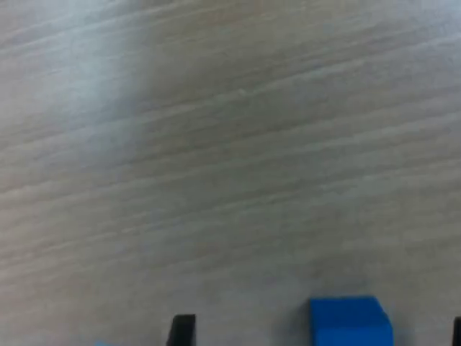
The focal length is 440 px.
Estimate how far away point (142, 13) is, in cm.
16.8
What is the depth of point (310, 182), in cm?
16.9
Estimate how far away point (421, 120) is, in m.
0.16
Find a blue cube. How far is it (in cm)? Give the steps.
Pixel: (348, 321)
Edge pixels: (310, 321), (389, 321)
Span in pixels = 389 - 310 = 79 px
Real span: about 2.6 cm
Depth = focal length * real span / span in pixels = 440 * 2.6 / 79 = 14.5 cm
